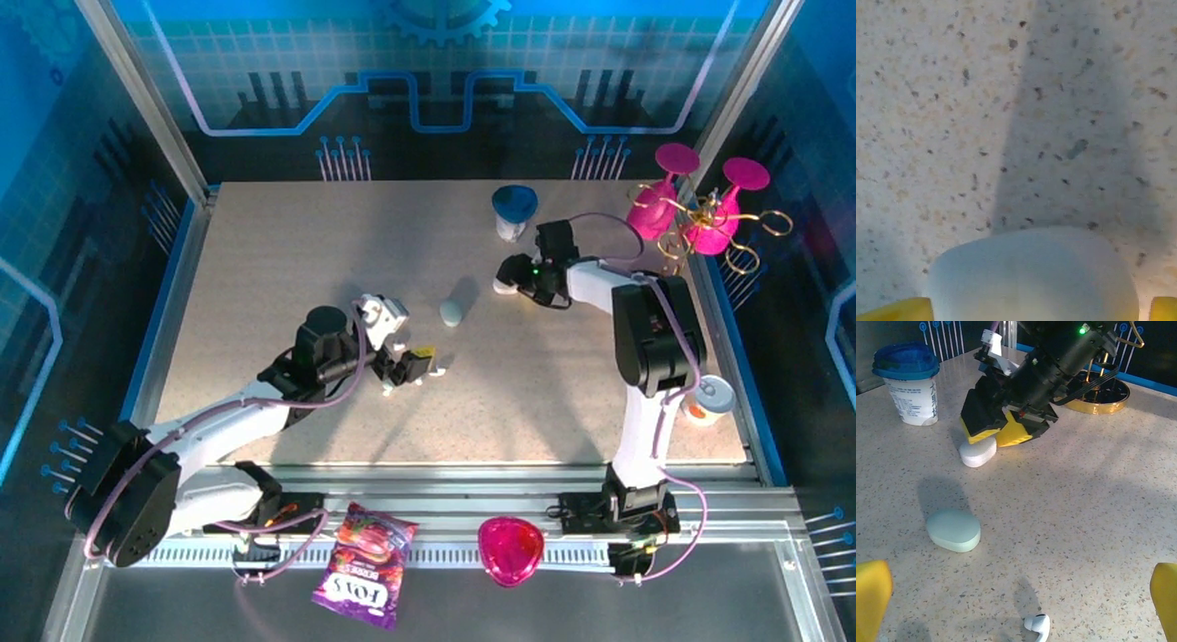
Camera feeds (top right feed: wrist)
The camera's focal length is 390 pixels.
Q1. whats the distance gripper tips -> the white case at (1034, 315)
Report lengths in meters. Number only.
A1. 0.013

